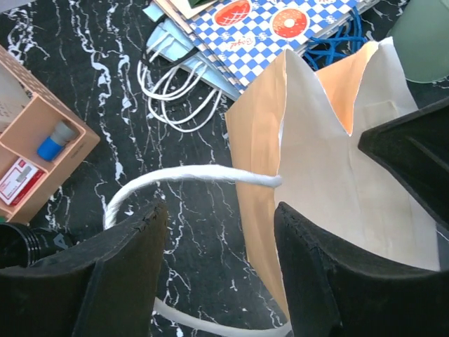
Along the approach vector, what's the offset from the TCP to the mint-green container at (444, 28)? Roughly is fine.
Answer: 0.25m from the fingertips.
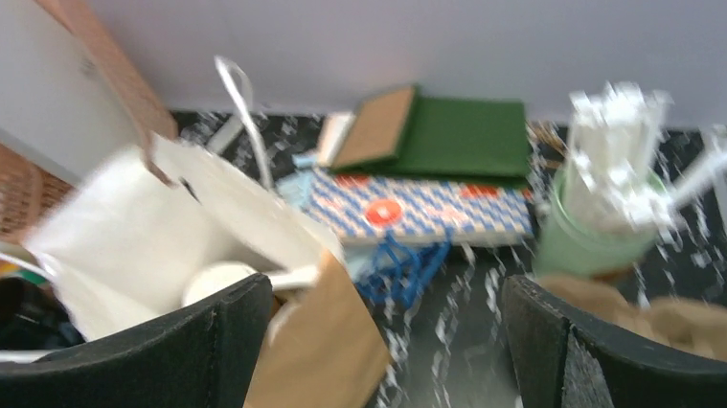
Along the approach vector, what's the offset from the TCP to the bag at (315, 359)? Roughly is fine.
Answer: 0.04m from the fingertips.
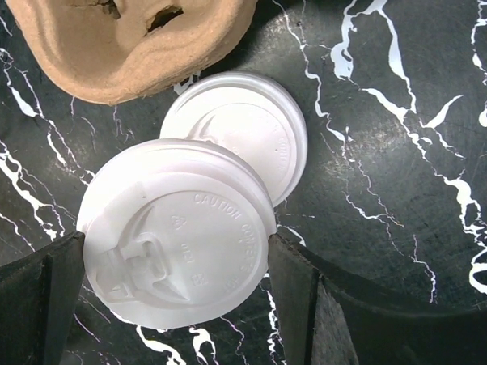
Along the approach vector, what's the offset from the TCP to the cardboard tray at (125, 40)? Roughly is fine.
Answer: 0.11m from the fingertips.
